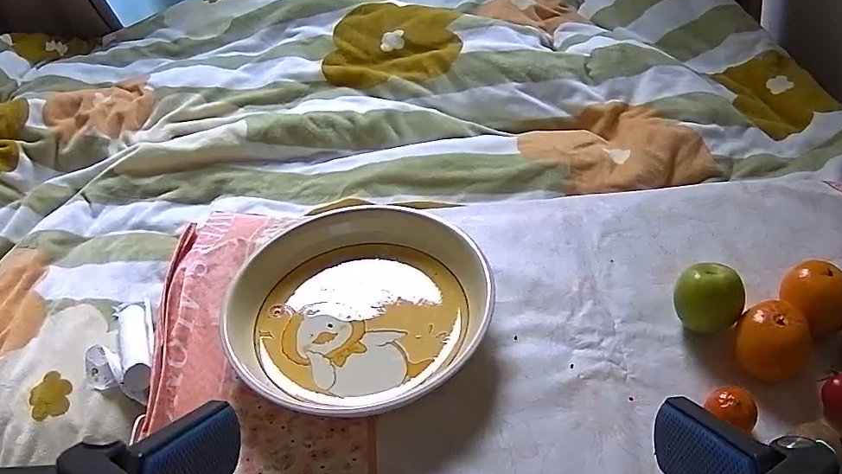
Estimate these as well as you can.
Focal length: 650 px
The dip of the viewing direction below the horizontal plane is 42 degrees.
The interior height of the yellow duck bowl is 2.8 cm.
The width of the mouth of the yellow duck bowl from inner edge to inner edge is 18.7 cm.
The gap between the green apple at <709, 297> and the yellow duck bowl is 13.0 cm.
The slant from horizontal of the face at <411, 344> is 2 degrees.
